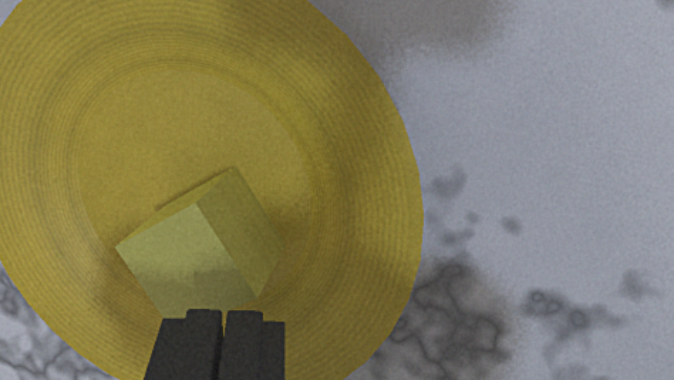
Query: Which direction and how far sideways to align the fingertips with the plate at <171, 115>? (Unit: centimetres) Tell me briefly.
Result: Roughly 2.0 cm to the left.
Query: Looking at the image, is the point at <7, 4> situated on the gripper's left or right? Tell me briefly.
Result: I'd say left.
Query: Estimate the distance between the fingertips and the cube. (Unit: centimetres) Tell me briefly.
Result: 2.6 cm.
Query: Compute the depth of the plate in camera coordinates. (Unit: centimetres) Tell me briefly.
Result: I'd estimate 14.6 cm.
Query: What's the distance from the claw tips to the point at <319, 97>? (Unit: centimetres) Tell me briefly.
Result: About 6.5 cm straight-line.
